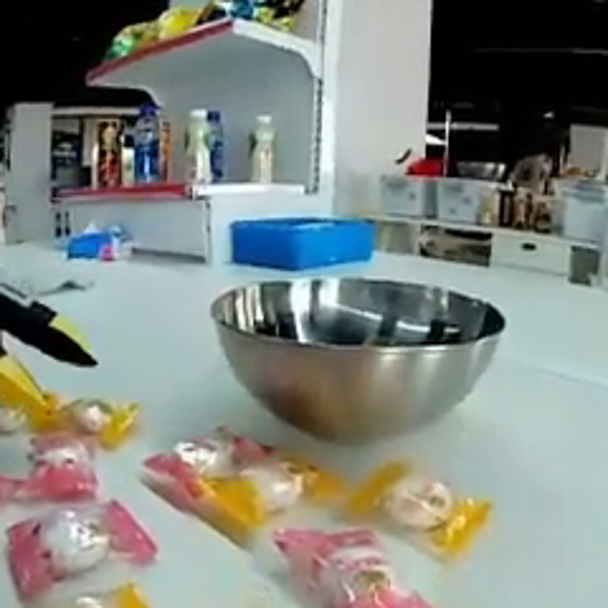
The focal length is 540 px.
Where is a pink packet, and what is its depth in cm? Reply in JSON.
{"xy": [62, 543], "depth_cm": 21.7}
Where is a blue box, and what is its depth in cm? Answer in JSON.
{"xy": [292, 244], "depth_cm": 100.2}
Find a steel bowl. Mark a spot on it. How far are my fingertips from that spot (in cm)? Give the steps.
Where the fingertips would meet: pixel (391, 585), depth ≈ 12.8 cm
Steel bowl: pixel (350, 358), depth ≈ 28.0 cm
Forward = object depth − fingertip depth = 28.0 − 12.8 = 15.2 cm
Right of the fingertips ≈ -0.9 cm
Down from the fingertips ≈ -6.0 cm
Distance = √(forward² + right² + down²) = √(15.2² + (-0.9)² + (-6.0)²) = 16.4 cm
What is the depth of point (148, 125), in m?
1.18
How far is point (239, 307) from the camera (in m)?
0.39
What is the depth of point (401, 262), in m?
1.19
